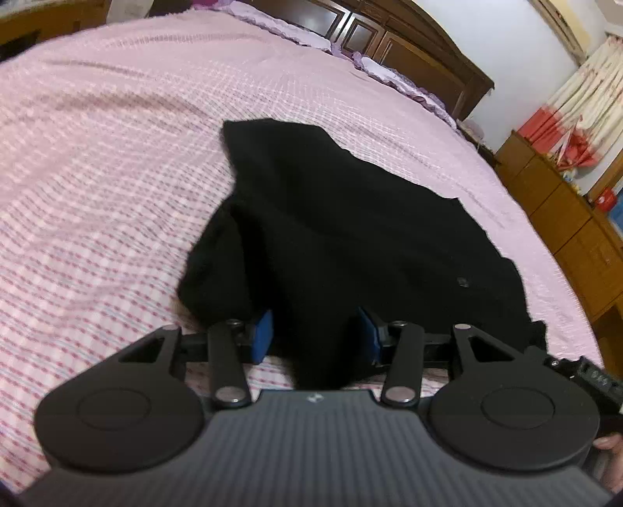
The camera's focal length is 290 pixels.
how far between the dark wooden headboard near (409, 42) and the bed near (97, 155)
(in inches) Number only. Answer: 85.5
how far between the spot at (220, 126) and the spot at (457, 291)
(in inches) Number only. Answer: 11.8
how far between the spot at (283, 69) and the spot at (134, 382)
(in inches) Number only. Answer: 29.4
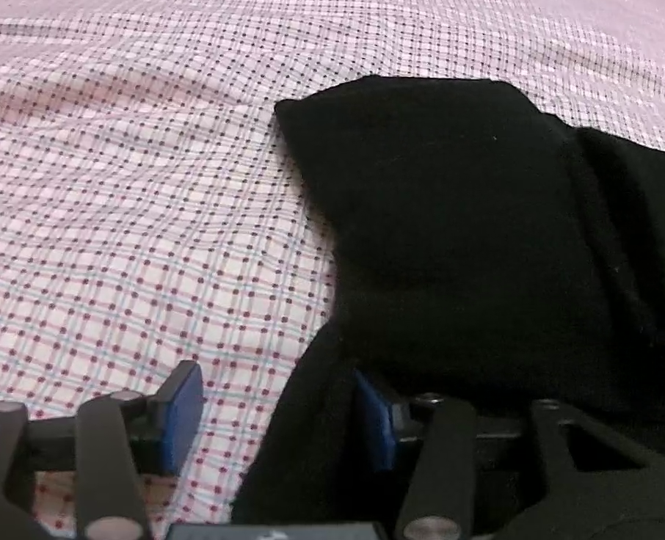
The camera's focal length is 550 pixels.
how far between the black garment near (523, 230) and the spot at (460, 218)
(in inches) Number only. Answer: 1.0
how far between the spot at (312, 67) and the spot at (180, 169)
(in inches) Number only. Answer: 4.6
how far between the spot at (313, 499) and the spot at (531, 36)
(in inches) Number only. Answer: 16.2
